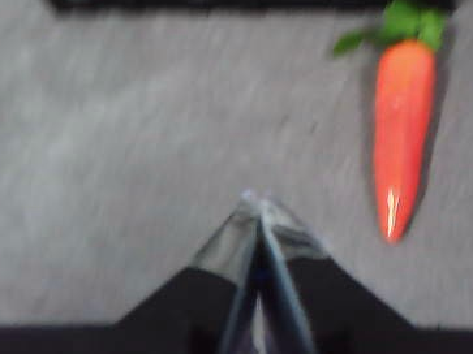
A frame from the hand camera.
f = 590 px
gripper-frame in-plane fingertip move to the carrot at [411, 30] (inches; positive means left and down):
[-4.3, 1.4]
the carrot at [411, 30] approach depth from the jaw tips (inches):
11.9
